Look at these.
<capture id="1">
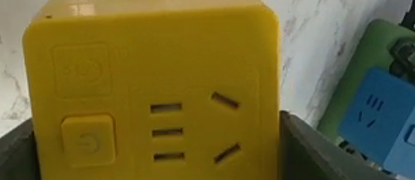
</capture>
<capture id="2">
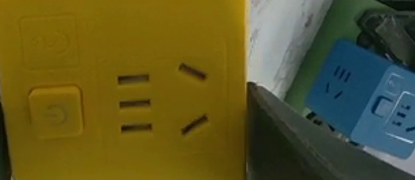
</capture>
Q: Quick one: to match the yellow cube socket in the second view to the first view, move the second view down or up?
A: Down
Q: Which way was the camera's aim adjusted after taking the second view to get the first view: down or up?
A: Up
